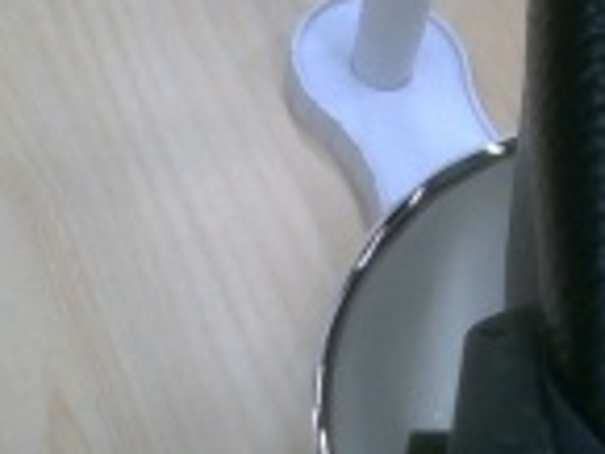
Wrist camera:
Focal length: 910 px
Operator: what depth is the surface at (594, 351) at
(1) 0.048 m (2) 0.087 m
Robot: 2
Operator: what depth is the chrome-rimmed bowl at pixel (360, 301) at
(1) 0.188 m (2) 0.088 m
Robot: 1
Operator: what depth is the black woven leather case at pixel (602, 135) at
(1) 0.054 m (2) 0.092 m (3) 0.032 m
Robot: 2
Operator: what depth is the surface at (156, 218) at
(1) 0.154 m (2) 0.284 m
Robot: 2
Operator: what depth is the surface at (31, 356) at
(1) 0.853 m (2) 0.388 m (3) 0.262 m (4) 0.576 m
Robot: 3
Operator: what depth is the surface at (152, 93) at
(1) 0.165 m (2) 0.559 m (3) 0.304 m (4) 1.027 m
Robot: 3
